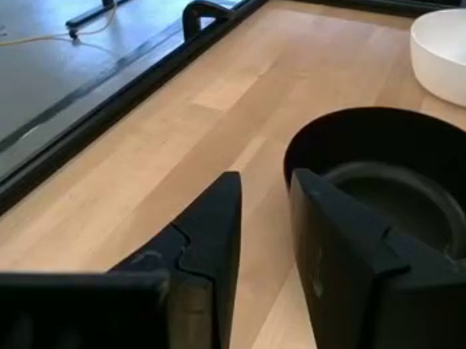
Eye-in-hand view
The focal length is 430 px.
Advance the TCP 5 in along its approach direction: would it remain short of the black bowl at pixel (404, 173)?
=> Yes
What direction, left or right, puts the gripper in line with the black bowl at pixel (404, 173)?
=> Right for the black bowl at pixel (404, 173).
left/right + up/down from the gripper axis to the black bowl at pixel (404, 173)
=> Go 5.6 in to the right and 4.6 in down.
